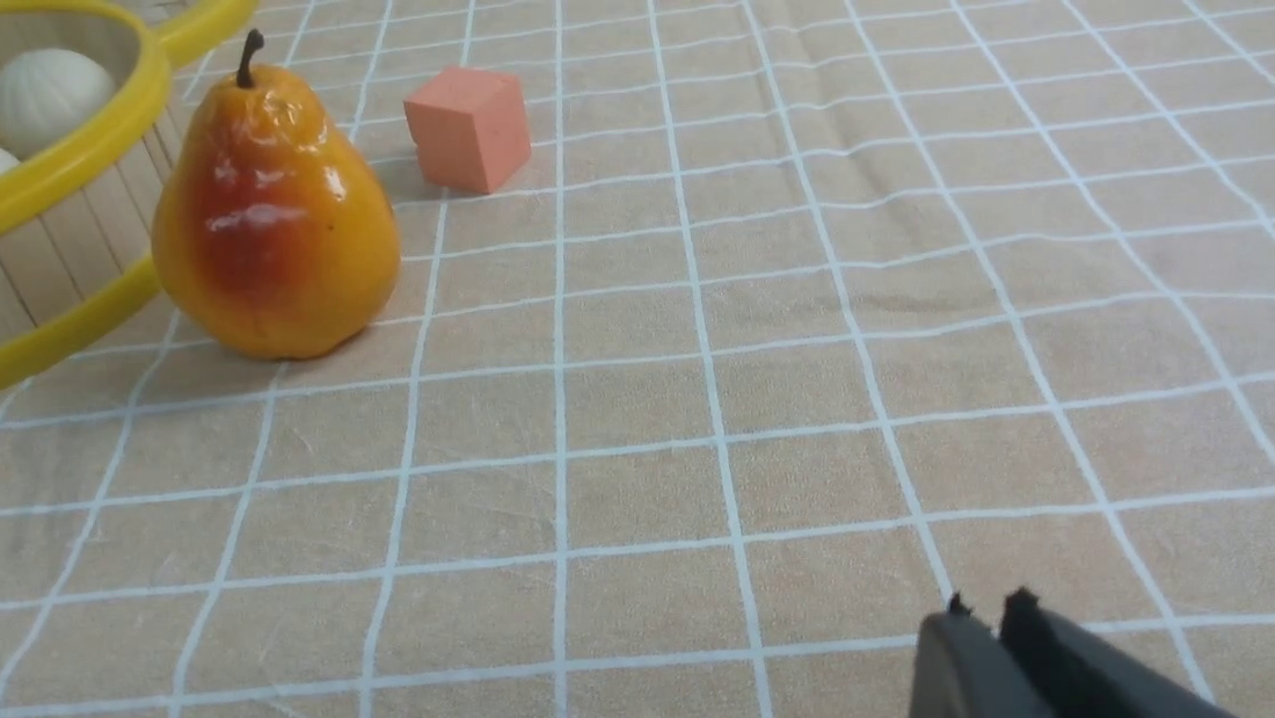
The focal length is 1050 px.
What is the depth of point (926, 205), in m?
0.392
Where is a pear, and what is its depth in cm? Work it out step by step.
Pixel: (274, 225)
Opposite edges: (186, 136), (366, 327)
Size in pixels = √((366 - 186)² + (327 - 136)²) = 262 px
Physical size ≈ 8.2 cm
Distance = focal length · physical size / size in pixels = 1050 · 8.2 / 262 = 32.9 cm
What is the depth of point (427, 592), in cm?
28.4
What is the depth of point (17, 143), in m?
0.445
